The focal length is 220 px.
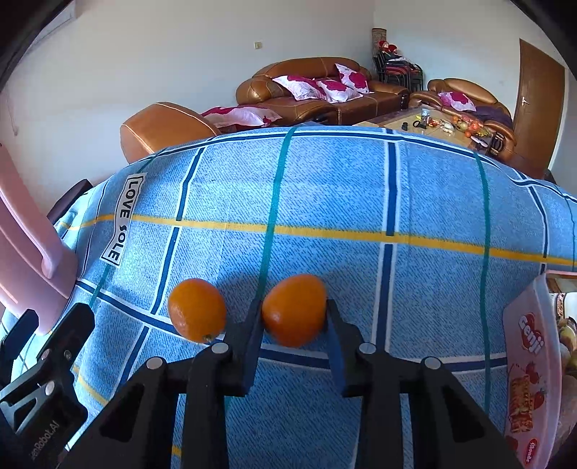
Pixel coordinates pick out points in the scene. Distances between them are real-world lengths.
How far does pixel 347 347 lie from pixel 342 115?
6.480 ft

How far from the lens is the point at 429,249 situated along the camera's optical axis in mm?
122

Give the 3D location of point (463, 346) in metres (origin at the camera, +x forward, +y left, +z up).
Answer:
(0.094, -0.105, -0.059)

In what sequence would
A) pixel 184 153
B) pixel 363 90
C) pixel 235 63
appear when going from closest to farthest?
1. pixel 184 153
2. pixel 235 63
3. pixel 363 90

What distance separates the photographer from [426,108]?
1.558 metres

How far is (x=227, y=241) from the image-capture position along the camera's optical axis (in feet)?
0.489

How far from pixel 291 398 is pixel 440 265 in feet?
0.393

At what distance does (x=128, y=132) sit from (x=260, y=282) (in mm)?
1092

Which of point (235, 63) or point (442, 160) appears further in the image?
point (235, 63)

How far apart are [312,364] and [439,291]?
9.1cm

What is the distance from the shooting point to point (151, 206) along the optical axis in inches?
6.60

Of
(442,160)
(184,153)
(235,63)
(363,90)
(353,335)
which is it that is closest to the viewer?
(353,335)

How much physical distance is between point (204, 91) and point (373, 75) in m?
2.636

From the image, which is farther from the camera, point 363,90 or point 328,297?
point 363,90

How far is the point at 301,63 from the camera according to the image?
5.967 feet

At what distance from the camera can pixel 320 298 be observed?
4.24 inches

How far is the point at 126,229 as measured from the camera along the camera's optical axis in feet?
0.555

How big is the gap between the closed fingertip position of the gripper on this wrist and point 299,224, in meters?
0.053

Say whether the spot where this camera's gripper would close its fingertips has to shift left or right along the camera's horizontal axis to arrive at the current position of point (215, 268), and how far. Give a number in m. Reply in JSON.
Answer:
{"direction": "left", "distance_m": 0.053}

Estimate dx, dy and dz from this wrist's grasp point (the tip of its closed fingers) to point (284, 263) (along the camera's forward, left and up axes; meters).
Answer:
(0.010, 0.005, 0.027)

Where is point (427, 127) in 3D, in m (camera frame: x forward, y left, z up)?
(1.101, -0.904, 0.802)

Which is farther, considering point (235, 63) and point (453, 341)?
point (235, 63)

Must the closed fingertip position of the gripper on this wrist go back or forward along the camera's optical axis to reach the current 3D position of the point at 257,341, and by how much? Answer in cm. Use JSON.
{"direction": "back", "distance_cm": 3.5}

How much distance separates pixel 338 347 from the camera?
8.1 cm

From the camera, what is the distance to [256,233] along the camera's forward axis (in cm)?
14.7

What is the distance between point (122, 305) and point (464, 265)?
25.8cm

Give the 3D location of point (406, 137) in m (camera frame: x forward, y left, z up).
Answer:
(0.136, -0.087, 0.084)
